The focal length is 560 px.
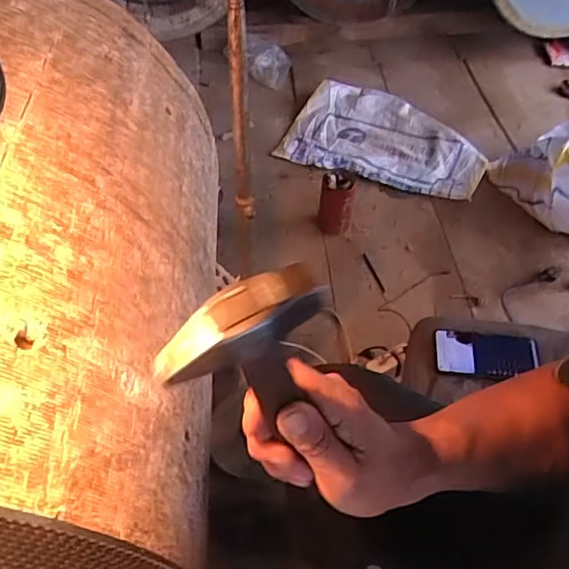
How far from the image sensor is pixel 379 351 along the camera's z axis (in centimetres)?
101.7

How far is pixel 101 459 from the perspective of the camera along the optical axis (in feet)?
1.250

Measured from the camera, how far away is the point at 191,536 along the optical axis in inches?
17.94

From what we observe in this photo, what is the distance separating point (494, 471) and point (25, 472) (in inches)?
12.21

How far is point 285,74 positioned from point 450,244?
31.56 inches

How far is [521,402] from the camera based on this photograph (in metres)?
0.428

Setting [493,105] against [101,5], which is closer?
[101,5]

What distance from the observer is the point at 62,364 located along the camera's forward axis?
390mm

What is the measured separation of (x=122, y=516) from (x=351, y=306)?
2.743 ft

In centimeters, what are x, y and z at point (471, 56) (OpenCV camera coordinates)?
(58.3, -71.3, 175.4)

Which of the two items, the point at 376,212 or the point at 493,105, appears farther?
the point at 493,105

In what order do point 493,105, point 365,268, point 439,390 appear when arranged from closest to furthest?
point 439,390 < point 365,268 < point 493,105

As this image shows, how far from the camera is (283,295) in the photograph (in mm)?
257

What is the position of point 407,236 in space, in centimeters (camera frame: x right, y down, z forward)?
(28.3, -11.1, 128.5)

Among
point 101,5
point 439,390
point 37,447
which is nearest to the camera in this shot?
point 37,447

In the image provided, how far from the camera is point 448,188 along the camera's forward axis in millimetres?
1383

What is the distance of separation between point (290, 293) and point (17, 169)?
30.8 centimetres

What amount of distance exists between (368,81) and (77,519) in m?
1.640

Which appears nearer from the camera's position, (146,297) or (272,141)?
(146,297)

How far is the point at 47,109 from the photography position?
50.8cm

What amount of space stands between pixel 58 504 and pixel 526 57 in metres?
1.863

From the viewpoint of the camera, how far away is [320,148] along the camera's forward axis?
148.1 cm

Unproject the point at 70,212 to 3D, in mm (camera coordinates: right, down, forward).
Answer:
(-177, -60, 464)
